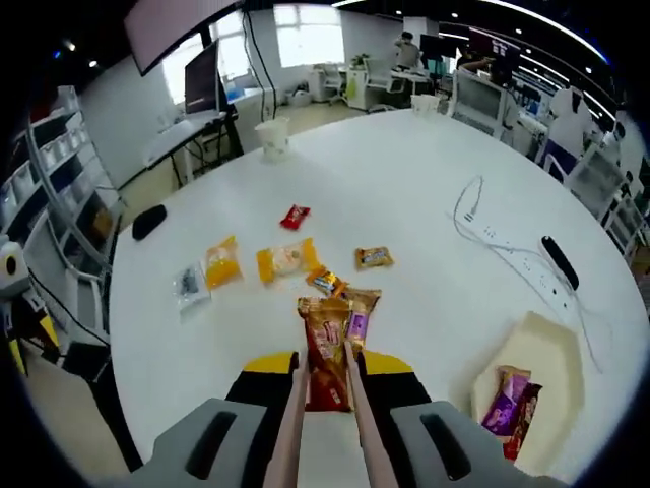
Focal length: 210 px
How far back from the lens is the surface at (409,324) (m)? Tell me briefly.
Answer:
The surface at (409,324) sits 0.202 m from the camera.
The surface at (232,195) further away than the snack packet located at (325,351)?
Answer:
yes
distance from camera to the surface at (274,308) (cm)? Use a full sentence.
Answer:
Seen from the camera, the surface at (274,308) lies at a depth of 22.5 cm.
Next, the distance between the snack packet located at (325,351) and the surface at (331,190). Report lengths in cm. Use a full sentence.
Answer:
A straight line from the snack packet located at (325,351) to the surface at (331,190) would be 27.8 cm long.
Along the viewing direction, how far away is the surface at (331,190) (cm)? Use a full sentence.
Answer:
The surface at (331,190) lies at roughly 34.8 cm from the camera.
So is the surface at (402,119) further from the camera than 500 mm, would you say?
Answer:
yes
